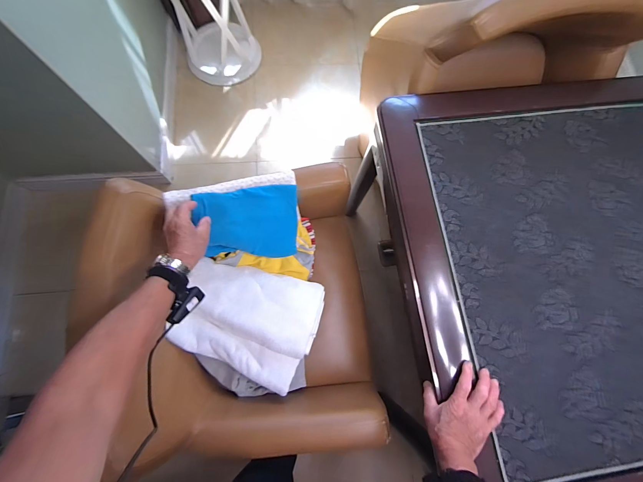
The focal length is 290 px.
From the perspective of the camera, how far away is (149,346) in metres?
0.420

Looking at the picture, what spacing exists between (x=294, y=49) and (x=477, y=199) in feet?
5.983

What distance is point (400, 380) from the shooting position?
1242mm

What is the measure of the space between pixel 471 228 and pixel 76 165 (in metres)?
1.560

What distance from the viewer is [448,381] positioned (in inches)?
22.58

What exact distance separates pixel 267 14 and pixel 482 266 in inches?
76.19

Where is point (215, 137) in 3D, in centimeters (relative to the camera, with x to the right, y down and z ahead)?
(-58.7, -57.2, 161.2)

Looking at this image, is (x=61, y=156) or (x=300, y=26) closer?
(x=61, y=156)

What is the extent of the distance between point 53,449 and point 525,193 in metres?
0.875

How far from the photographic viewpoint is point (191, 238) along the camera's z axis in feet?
1.749

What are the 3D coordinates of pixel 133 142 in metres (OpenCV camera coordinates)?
(-0.786, -0.412, 1.214)

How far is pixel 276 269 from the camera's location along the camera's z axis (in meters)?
0.855

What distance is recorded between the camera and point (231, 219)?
28.40 inches

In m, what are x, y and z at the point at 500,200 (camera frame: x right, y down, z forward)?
(0.418, -0.095, 0.678)

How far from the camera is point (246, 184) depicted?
2.361 feet

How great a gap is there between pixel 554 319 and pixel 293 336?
0.579 metres

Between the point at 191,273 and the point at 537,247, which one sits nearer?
the point at 537,247

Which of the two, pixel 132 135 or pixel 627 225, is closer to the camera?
pixel 627 225

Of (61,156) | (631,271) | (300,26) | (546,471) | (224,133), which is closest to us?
(546,471)

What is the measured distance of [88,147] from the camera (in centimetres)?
123.6

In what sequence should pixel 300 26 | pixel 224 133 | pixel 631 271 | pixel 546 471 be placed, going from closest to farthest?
pixel 546 471 < pixel 631 271 < pixel 224 133 < pixel 300 26

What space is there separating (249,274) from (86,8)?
3.678ft

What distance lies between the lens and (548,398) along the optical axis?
57.4 cm
